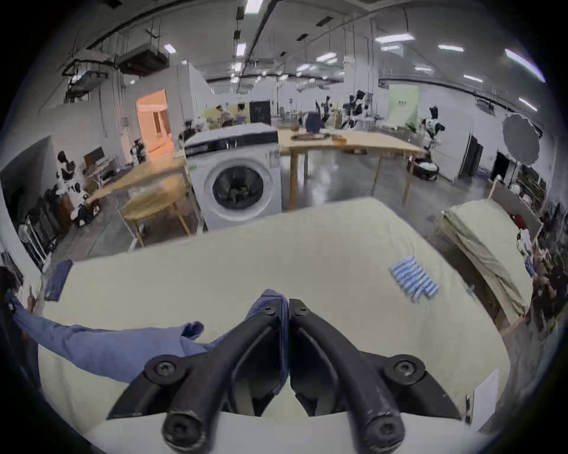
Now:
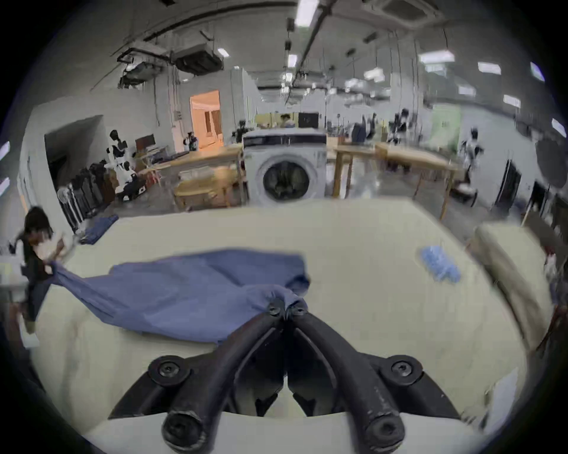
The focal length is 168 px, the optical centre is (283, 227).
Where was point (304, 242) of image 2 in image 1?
[264, 281]
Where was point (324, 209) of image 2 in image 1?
[282, 228]
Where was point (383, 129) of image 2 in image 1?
[337, 111]
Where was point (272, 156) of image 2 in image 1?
[220, 163]
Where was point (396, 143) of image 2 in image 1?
[352, 126]
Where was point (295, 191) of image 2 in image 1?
[251, 194]
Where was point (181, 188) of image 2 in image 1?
[130, 209]
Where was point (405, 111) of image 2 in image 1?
[360, 93]
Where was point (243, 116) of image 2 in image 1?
[191, 114]
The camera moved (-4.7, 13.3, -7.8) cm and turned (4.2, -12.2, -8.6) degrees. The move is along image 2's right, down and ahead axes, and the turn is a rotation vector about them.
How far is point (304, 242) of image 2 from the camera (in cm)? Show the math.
In image 1: (264, 281)
Lens distortion: small
Without the rotation = (264, 281) rotated by (-4.2, 12.2, 8.6) degrees = (291, 294)
Disparity in y = 294 - 242 = 52 px
Pixels from centre = 294 - 227 = 67 px
Depth = (focal length * move down - pixels from centre * move ahead) / disparity = (168 * 13.3 - 67 * (-7.8)) / 52 = (2234.4 - (-522.6)) / 52 = 2757 / 52 = 53.0 cm
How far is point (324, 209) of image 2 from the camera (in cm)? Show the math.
In image 1: (282, 228)
Lens distortion: small
Without the rotation = (282, 228) rotated by (-4.2, 12.2, 8.6) degrees = (317, 243)
Disparity in y = 243 - 209 = 34 px
Pixels from centre = 243 - 227 = 16 px
Depth = (focal length * move down - pixels from centre * move ahead) / disparity = (168 * 13.3 - 16 * (-7.8)) / 34 = (2234.4 - (-124.8)) / 34 = 2359.2 / 34 = 69.4 cm
